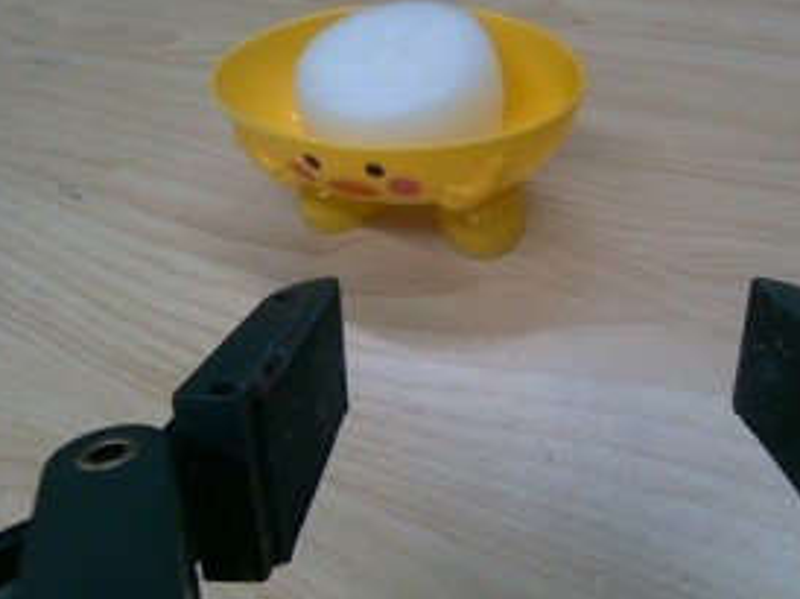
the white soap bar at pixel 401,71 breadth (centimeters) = 6.3
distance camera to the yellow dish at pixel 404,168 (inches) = 7.2
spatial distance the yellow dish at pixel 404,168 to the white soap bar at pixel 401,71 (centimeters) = 3.0
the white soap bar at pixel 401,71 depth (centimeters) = 18.6
